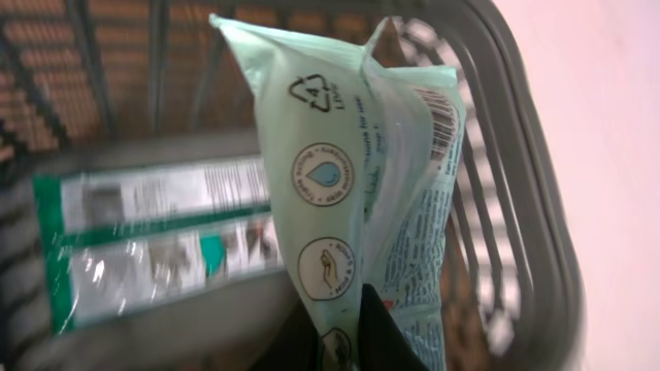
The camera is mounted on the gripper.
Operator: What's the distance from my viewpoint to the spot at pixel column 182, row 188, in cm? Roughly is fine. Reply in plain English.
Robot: The spot at pixel column 182, row 188 is at a depth of 35 cm.
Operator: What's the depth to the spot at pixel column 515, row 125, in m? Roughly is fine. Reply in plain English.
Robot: Along the camera's viewing axis, the spot at pixel column 515, row 125 is 0.25 m out.
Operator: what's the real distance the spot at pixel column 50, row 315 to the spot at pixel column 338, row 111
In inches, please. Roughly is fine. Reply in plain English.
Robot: The estimated distance from the spot at pixel column 338, row 111 to the spot at pixel column 50, row 315 is 14 in.
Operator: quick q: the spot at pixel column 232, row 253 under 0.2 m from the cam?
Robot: no
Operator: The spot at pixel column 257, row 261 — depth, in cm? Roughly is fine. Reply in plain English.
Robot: The spot at pixel column 257, row 261 appears at a camera distance of 38 cm.
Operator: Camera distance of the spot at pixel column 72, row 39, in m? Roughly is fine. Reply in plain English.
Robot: The spot at pixel column 72, row 39 sits 0.18 m from the camera.
